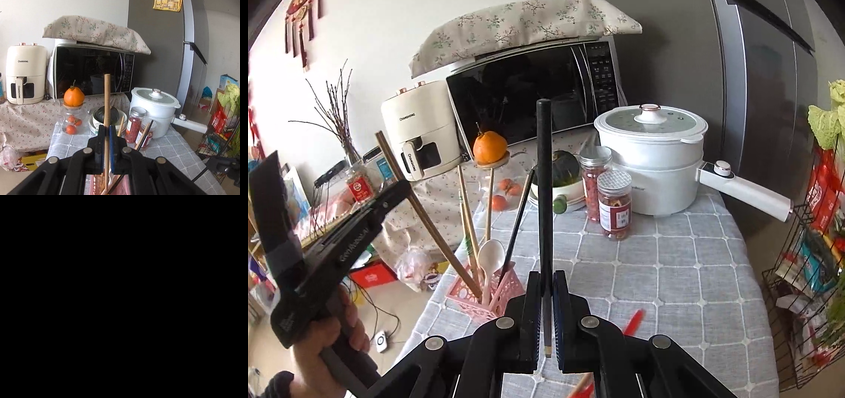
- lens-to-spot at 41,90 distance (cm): 45.8
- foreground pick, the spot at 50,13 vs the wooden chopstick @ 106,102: wooden chopstick @ 106,102
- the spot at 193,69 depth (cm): 55.7
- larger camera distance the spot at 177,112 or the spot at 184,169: spot at 177,112
